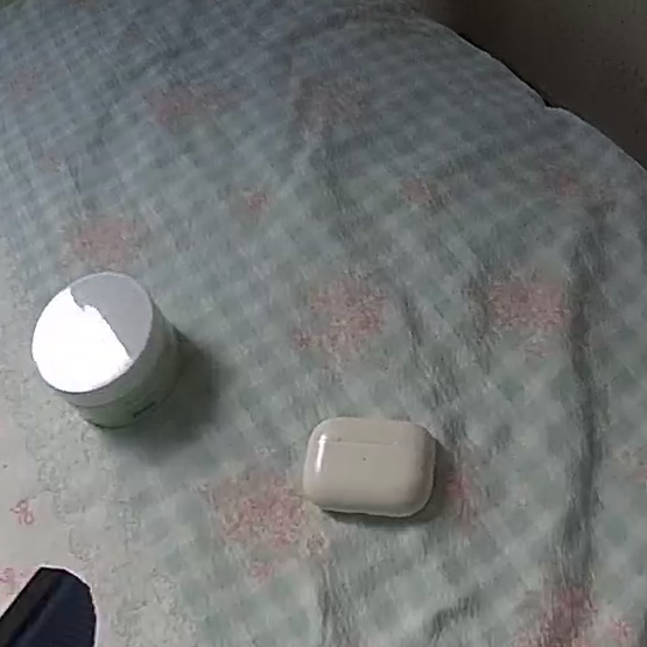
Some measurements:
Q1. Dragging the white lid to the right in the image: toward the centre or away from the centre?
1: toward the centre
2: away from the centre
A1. 1

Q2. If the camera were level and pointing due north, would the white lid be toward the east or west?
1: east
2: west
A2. 2

